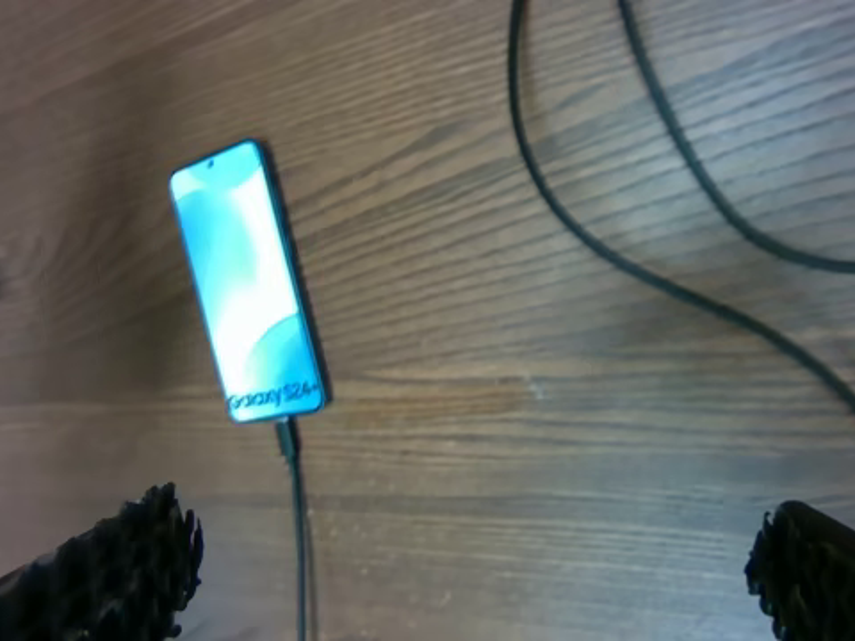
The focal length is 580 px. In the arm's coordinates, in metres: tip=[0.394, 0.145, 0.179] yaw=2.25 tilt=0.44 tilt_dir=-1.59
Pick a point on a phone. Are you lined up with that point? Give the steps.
Phone: at (223, 193)
Going straight down, the gripper lands at: (630, 337)
Gap right in the image ≈ -0.233 m
Gap up in the image ≈ 0.070 m
Image right, in the arm's axes = (cos(yaw), sin(yaw)) = (cos(2.25), sin(2.25)) = (-0.628, 0.778)
Image up, in the arm's axes = (-sin(yaw), cos(yaw)) = (-0.778, -0.628)
Move = gap right * image right + gap up * image up = -0.233 * (-0.628, 0.778) + 0.070 * (-0.778, -0.628) = (0.092, -0.225) m
Target = tip + move = (0.394, 0.145) + (0.092, -0.225) = (0.486, -0.080) m
Distance to move = sqrt(0.092^2 + (-0.225)^2) = 0.243 m
Lined up (within 0.02 m)? 0.243 >= 0.02, so no
